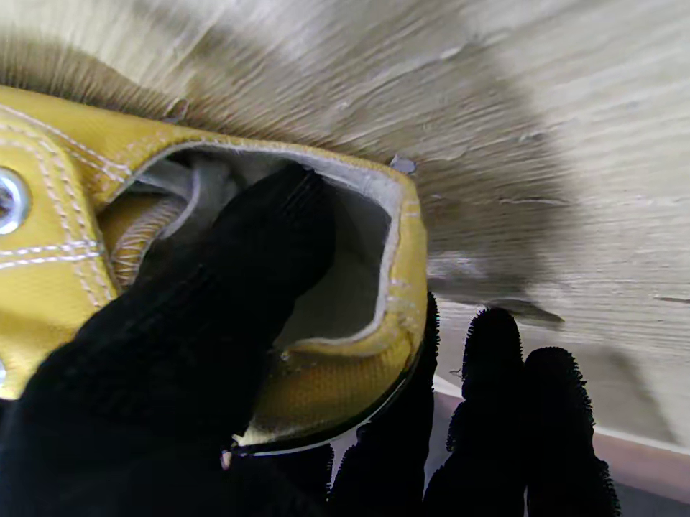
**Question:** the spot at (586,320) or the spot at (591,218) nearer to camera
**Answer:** The spot at (591,218)

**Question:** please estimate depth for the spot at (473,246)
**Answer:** 3.9 inches

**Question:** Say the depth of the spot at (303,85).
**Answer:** 2.7 inches

